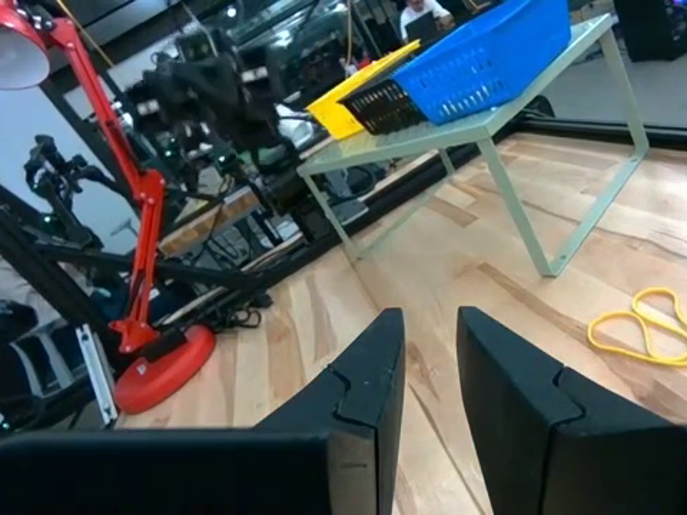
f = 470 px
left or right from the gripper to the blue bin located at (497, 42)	right
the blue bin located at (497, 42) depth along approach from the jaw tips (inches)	13
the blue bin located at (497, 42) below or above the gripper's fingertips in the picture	above
